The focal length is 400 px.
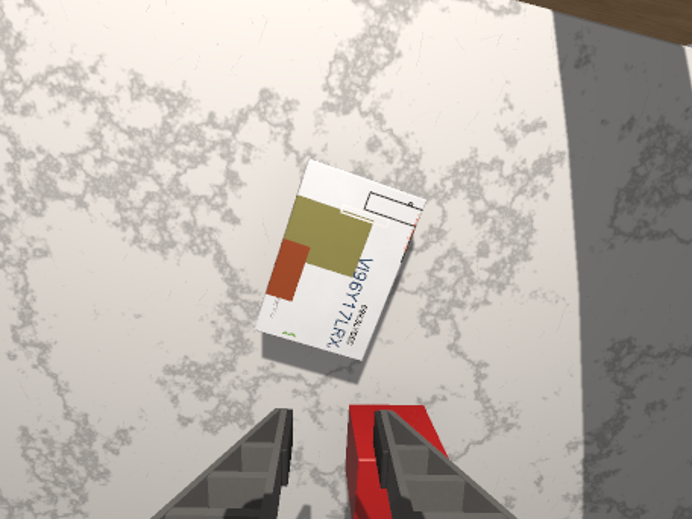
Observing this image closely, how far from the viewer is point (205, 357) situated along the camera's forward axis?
0.977 ft

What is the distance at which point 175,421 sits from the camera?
309 millimetres

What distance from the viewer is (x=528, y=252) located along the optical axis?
30.3 cm

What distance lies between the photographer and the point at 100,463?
312mm

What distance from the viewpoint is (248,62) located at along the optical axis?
24.9 cm

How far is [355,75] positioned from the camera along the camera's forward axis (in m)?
0.26

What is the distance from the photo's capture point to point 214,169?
26.4cm

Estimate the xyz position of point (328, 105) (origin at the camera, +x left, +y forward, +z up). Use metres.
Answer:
(0.013, 0.261, 0.102)

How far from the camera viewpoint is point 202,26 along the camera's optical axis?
0.791ft

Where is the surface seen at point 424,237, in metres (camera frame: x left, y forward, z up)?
(-0.055, 0.291, 0.017)
